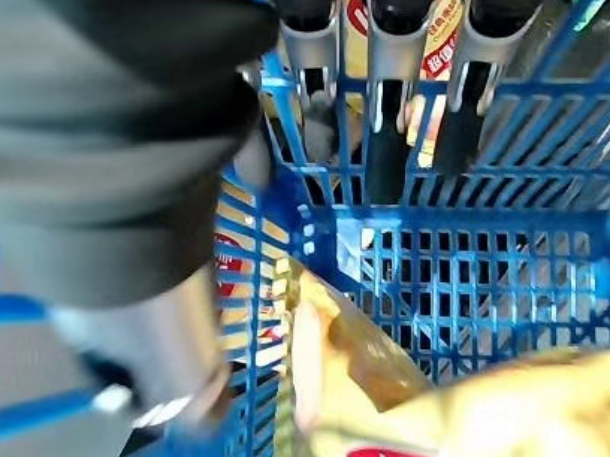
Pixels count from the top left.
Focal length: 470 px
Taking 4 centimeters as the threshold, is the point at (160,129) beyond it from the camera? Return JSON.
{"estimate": true}
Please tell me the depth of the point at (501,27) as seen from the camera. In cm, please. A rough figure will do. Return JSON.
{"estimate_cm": 10}
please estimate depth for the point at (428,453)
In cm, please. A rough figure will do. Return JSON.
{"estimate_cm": 12}
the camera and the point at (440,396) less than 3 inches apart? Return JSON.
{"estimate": false}
